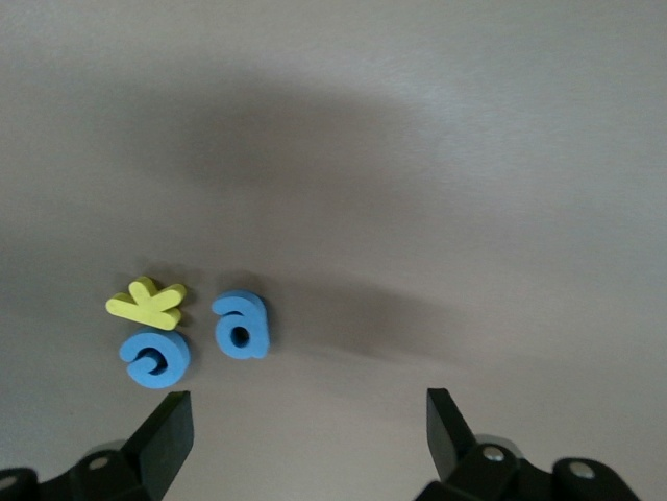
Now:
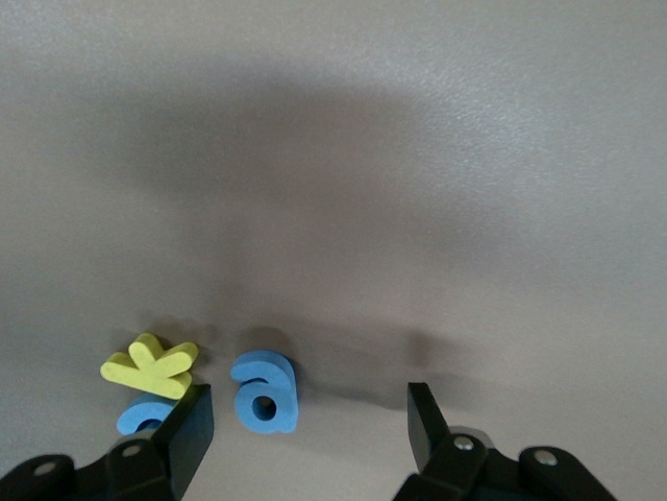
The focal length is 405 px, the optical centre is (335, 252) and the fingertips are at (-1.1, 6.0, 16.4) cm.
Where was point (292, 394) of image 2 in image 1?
[263, 325]
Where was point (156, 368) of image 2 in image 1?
[152, 304]
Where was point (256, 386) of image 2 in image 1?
[233, 318]
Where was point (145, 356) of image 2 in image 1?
[142, 293]
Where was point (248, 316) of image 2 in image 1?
[231, 263]
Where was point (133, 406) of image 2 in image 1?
[133, 336]
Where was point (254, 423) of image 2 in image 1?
[231, 349]
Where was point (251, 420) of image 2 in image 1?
[229, 347]
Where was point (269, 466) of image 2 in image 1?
[245, 388]
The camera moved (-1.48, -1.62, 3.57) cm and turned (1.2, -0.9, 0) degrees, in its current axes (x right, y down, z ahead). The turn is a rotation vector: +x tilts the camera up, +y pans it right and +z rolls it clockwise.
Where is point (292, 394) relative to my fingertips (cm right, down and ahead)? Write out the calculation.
In image 1: (263, 325)
Lens distortion: small
Corrected for the turn = (263, 325) rotated by (-1.2, 0.9, 0) degrees = (269, 334)
Disparity in y = 334 - 394 = -60 px
Pixels from centre = 334 - 252 = 82 px
Depth = (focal length * move down - pixels from centre * move ahead) / disparity = (405 * (-1.62) - 82 * 3.57) / (-60) = (-656.1 - 292.74) / (-60) = -948.84 / (-60) = 15.8 cm
Right of the camera = (x - centre x) * depth / focal length = (292 - 335) * 15.8 / 405 = -1.7 cm
Down from the camera = (y - centre y) * depth / focal length = (394 - 252) * 15.8 / 405 = 5.5 cm
From the fingertips = (right, down, depth) - fingertips = (-1.7, 5.5, 15.8) - (-1.1, 6.0, 16.4) = (-0.6, -0.5, -0.6) cm
Between the fingers? yes
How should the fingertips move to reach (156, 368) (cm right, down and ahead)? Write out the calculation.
In image 1: (152, 304)
Lens distortion: small
Corrected for the turn = (152, 304) rotated by (-1.2, 0.9, 0) degrees = (159, 312)
Disparity in y = 312 - 368 = -56 px
Pixels from centre = 312 - 252 = 60 px
Depth = (focal length * move down - pixels from centre * move ahead) / disparity = (405 * (-1.62) - 60 * 3.57) / (-56) = (-656.1 - 214.2) / (-56) = -870.3 / (-56) = 15.5 cm
Right of the camera = (x - centre x) * depth / focal length = (156 - 335) * 15.5 / 405 = -6.9 cm
Down from the camera = (y - centre y) * depth / focal length = (368 - 252) * 15.5 / 405 = 4.4 cm
From the fingertips = (right, down, depth) - fingertips = (-6.9, 4.4, 15.5) - (-1.1, 6.0, 16.4) = (-5.8, -1.6, -0.9) cm
Between the fingers? no
